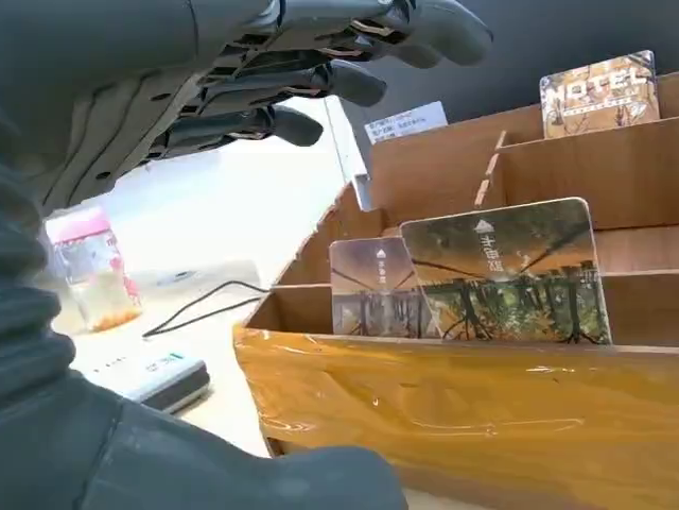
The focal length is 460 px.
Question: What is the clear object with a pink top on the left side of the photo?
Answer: A jar

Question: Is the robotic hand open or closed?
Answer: Open

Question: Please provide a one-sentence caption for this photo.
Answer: A dark robotic hand reaches over a compartmented cardboard box holding several printed cards.

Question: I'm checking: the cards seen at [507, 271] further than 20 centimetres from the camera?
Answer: no

